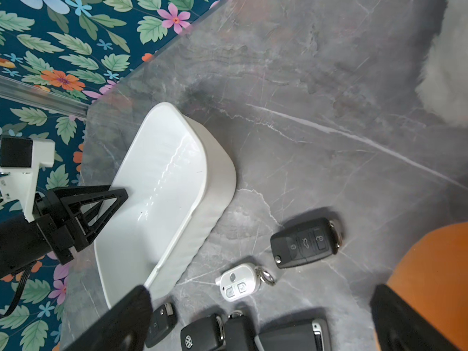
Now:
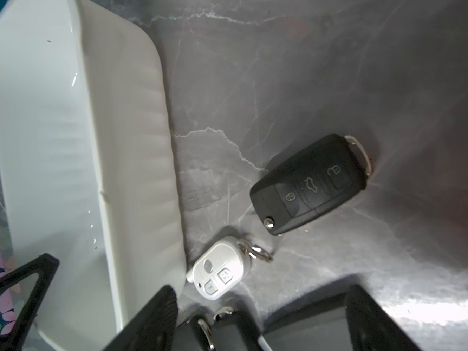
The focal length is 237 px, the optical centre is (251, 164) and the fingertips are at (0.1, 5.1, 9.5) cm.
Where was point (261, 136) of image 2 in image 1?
[284, 205]
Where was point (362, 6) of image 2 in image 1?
[351, 153]
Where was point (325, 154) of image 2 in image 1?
[316, 228]
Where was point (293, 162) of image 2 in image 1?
[298, 227]
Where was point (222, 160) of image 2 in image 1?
[257, 212]
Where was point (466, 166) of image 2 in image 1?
[391, 257]
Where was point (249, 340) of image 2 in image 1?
[248, 336]
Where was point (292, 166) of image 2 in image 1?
[297, 229]
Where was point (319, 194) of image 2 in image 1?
[309, 250]
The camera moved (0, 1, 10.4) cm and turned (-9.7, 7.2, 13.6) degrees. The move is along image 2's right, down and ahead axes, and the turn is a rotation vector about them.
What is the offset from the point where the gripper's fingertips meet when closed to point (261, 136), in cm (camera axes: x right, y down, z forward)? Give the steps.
In image 1: (284, 205)
Lens distortion: small, but non-square pixels can throw off triangulation
Estimated depth ≈ 15.4 cm
Right of the camera = (x - centre x) × depth / focal length = (261 - 251) × 15.4 / 237 = 0.6 cm
Down from the camera = (y - centre y) × depth / focal length = (136 - 164) × 15.4 / 237 = -1.8 cm
Offset = (right, down, depth) - fingertips = (0.6, -1.8, 15.4) - (0.1, 5.1, 9.5) = (0.5, -6.9, 5.9) cm
If I closed now, would that point be between the fingertips? no
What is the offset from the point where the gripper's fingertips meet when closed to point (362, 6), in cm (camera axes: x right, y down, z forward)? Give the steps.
In image 1: (351, 153)
Lens distortion: small
Without the rotation = (351, 153) rotated by (9.7, -7.2, -13.6) degrees = (310, 94)
Shift in y = 94 - 6 = 88 px
Pixels from centre = 94 - 164 = -70 px
Depth = (focal length × move down - pixels from centre × move ahead) / shift = (237 × 1 - (-70) × 10.4) / 88 = (237 - (-728)) / 88 = 965 / 88 = 11.0 cm
Right of the camera ≈ 5.1 cm
Down from the camera ≈ -6.8 cm
Offset = (right, down, depth) - fingertips = (5.1, -6.8, 11.0) - (0.1, 5.1, 9.5) = (5.0, -11.9, 1.5) cm
If I closed now, would that point be between the fingertips? no
